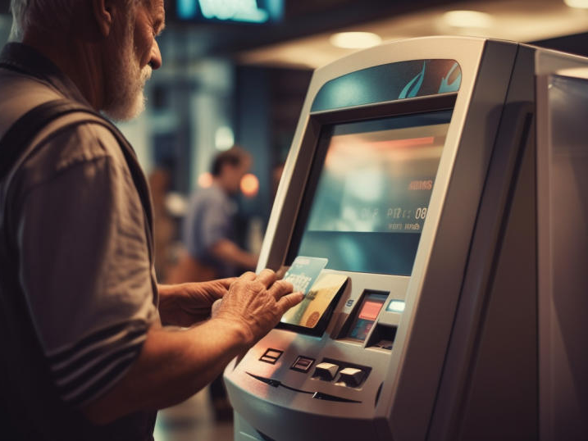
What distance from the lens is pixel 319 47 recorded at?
6.22m

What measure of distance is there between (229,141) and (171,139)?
10.3ft

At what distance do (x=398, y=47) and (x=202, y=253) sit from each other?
3.39 meters

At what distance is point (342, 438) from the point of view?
127cm

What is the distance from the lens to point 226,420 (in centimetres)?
446

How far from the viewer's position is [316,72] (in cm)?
171

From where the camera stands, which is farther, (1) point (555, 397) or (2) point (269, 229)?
(2) point (269, 229)

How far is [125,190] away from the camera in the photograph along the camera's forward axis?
3.33 feet

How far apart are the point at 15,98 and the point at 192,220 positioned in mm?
3733

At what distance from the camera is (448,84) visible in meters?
1.36

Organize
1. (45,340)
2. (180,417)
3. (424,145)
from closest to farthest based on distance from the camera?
(45,340) < (424,145) < (180,417)

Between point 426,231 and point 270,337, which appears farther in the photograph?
point 270,337

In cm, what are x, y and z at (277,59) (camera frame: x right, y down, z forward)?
(-16, -159, 700)

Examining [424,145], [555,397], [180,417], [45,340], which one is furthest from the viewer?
[180,417]

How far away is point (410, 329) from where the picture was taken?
1.24 m

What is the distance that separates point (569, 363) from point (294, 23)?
5.04 m

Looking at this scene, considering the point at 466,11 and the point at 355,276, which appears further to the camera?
the point at 466,11

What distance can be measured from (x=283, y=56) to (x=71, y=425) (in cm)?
603

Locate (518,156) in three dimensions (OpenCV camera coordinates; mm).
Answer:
(414, -119, 1318)

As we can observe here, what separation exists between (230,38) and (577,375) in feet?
20.3

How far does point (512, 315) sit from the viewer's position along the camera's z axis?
131 centimetres

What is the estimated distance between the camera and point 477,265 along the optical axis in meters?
1.29

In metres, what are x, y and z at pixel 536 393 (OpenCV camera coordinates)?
(0.46, 0.33, 1.36)
